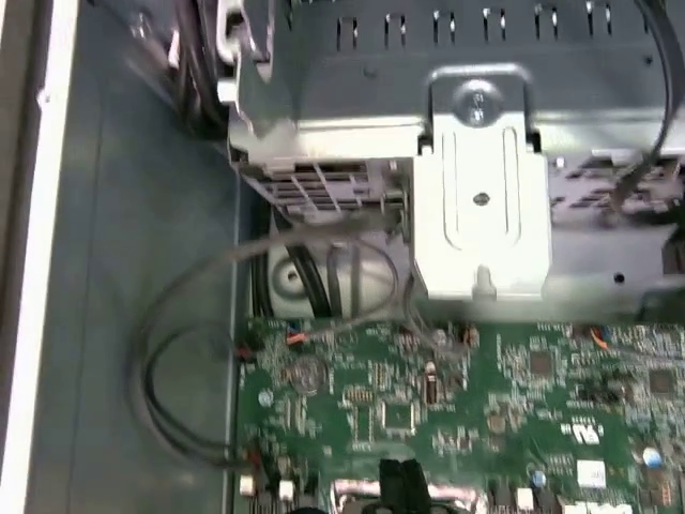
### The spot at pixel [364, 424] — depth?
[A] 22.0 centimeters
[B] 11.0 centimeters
[A] 22.0 centimeters

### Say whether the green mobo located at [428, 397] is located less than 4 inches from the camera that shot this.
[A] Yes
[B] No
[B] No

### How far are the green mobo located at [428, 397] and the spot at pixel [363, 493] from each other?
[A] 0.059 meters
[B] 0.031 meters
[A] 0.059 meters

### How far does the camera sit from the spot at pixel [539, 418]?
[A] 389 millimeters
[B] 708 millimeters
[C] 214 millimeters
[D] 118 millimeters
[C] 214 millimeters

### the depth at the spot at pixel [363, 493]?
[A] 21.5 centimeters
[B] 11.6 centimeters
[A] 21.5 centimeters

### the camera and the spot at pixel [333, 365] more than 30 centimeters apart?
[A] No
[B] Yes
[A] No

